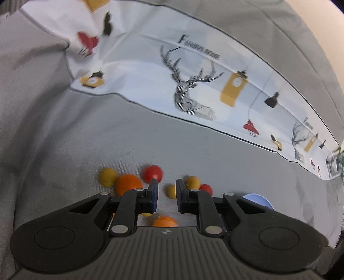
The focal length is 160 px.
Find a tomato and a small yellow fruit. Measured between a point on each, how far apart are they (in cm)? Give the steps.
Tomato: at (152, 173), depth ≈ 24.3 cm
Small yellow fruit: at (170, 191), depth ≈ 25.8 cm
Gap in the image plane ≈ 4.4 cm
Depth gap = 25.8 − 24.3 = 1.5 cm
Distance = √(gap in the image plane² + depth gap²) = √(4.4² + 1.5²) = 4.6 cm
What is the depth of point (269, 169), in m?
0.412
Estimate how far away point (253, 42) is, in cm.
33.7
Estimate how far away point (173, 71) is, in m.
0.410
